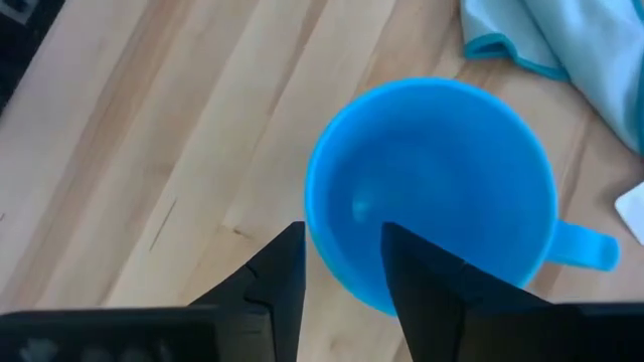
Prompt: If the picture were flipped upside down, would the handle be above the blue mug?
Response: Yes

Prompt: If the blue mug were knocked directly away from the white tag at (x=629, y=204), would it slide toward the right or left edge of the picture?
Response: Left

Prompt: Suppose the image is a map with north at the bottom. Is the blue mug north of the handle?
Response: No

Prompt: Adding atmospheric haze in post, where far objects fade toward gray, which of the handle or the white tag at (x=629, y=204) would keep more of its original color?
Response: The handle

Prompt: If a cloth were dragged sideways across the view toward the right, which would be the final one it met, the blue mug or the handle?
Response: The handle

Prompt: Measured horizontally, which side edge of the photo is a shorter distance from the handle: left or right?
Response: Right

